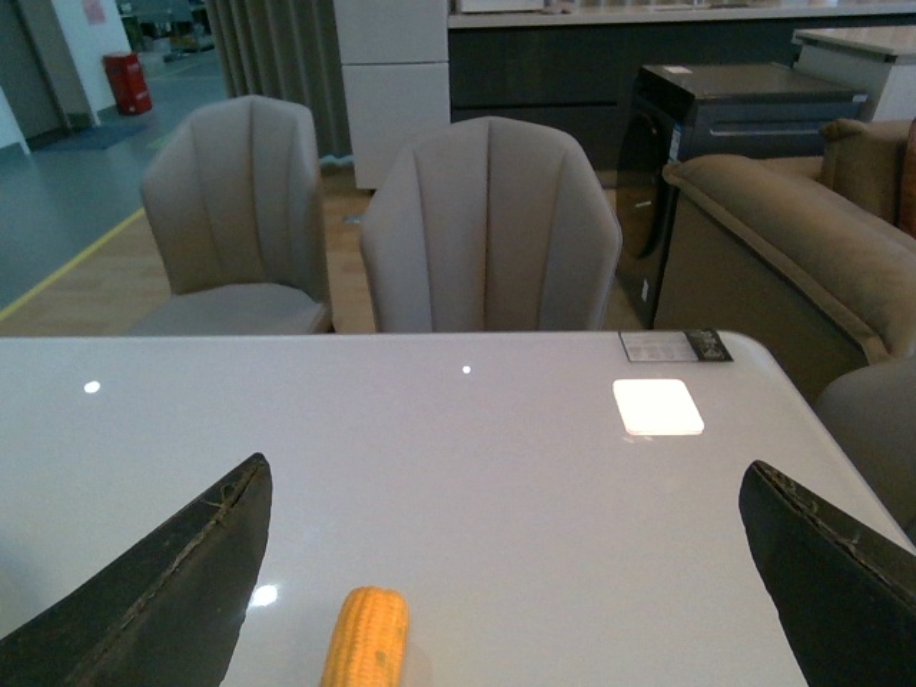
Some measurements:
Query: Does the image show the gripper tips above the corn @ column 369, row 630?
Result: yes
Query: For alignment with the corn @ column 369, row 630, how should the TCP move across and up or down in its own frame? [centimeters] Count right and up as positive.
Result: (-6.7, -27.6)
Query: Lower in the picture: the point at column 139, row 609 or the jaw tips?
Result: the point at column 139, row 609
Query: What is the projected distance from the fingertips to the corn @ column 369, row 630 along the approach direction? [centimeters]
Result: 15.4
